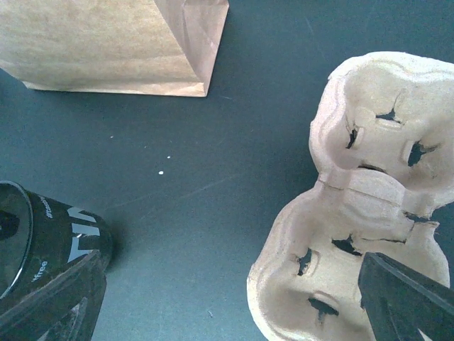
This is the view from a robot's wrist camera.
### Suppose the planner mirrors the frame horizontally. Which side, right or left, holds the brown paper bag at x=126, y=46?
right

### A puck slides from the brown paper bag at x=126, y=46 horizontally toward the left border of the image. Will it go over the image's central vertical line?
no

